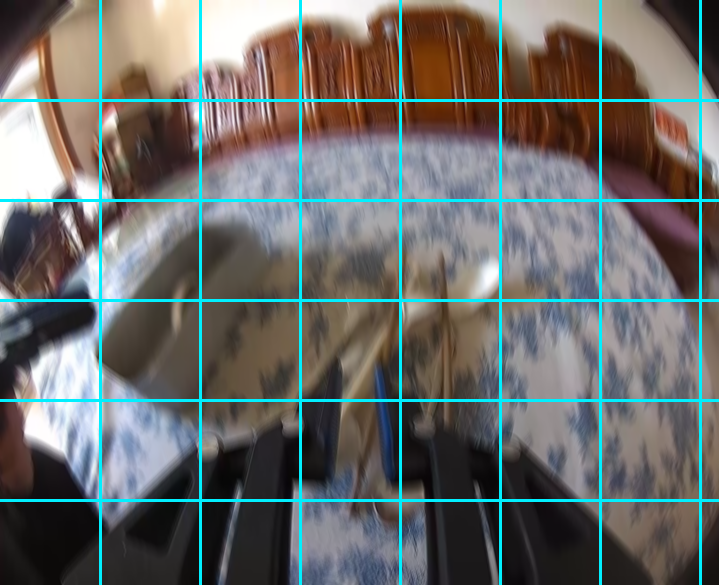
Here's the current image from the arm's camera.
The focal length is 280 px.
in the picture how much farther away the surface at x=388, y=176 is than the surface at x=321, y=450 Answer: 0.347 m.
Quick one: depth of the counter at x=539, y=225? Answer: 0.281 m.
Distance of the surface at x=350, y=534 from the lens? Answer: 0.120 m.
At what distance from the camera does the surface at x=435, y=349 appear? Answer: 0.198 m.
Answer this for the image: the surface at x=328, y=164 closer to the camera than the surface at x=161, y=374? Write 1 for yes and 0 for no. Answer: 0
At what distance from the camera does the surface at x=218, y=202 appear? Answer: 0.479 m.
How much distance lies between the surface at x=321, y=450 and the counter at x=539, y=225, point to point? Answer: 0.345 m.
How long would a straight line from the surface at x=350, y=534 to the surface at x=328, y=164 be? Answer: 0.560 m.
